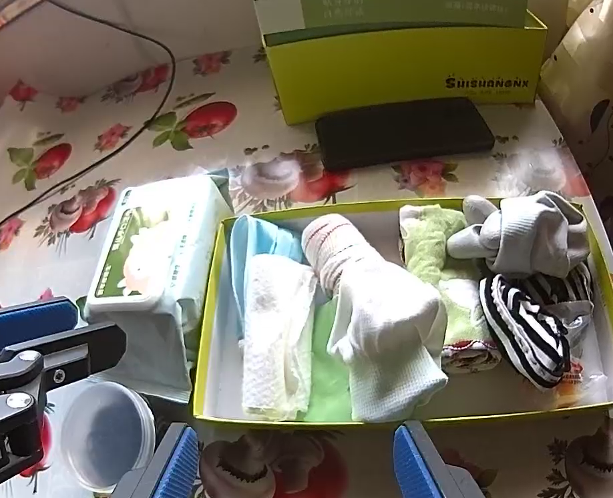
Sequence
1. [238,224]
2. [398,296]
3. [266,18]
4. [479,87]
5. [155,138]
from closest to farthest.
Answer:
[398,296] → [238,224] → [266,18] → [479,87] → [155,138]

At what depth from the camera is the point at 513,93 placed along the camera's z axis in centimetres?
37.9

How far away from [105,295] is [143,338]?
0.134ft

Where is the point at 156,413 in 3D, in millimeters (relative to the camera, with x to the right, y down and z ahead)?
(-105, 111, 255)

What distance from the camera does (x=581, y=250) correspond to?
23.6 centimetres

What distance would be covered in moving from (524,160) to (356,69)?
17.6 cm

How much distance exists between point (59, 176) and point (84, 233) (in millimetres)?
144

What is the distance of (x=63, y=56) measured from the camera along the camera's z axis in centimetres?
50.1

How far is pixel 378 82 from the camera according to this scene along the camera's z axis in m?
0.38

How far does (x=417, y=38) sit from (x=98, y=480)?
42.4 cm

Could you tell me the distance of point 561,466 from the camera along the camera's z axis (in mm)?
199

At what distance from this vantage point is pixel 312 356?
10.11 inches

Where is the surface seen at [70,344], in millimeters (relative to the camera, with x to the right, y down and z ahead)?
(-84, 31, 126)

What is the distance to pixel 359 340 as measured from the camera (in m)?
0.21

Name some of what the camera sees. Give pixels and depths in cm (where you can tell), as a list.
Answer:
- clear plastic tub (106, 438)
- white towel (274, 345): 24.0 cm
- black-and-white striped sock (528, 332): 20.1 cm
- white sock (386, 324): 19.8 cm
- grey sock (521, 234): 23.0 cm
- black phone (403, 131): 37.0 cm

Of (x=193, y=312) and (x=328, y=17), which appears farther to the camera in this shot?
(x=328, y=17)

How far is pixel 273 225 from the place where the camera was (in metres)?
0.30

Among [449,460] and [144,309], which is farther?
[144,309]
